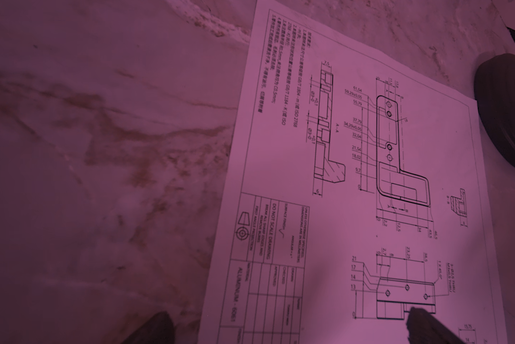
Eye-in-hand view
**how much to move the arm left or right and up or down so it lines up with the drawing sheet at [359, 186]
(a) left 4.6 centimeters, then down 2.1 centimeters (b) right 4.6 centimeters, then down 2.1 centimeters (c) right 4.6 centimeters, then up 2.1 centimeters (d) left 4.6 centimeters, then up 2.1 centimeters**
c

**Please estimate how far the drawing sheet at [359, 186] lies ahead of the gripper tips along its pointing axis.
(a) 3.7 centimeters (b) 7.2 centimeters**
b

